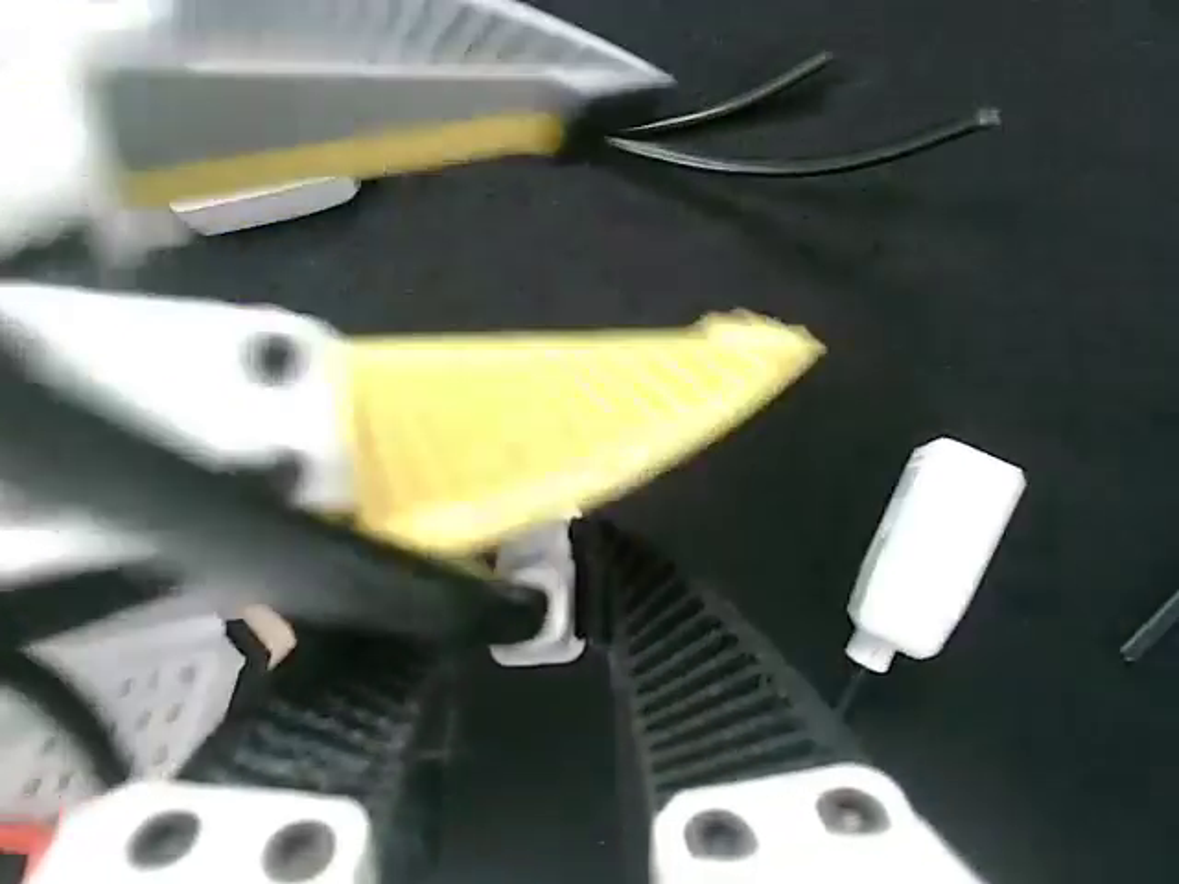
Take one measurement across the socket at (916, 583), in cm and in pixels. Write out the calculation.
True span ~ 6.0 cm
Edges: (875, 673), (978, 448)
Span in pixels = sqrt((978 - 875)**2 + (673 - 448)**2) = 247 px
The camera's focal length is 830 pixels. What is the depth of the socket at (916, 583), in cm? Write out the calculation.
Distance from the camera = focal length * true span / span in pixels = 830 * 6.0 / 247 = 20.2 cm
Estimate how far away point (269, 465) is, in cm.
6.7
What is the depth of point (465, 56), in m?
0.103
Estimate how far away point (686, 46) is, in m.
0.250
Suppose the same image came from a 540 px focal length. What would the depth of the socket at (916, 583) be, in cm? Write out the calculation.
Distance from the camera = focal length * true span / span in pixels = 540 * 6.0 / 247 = 13.1 cm
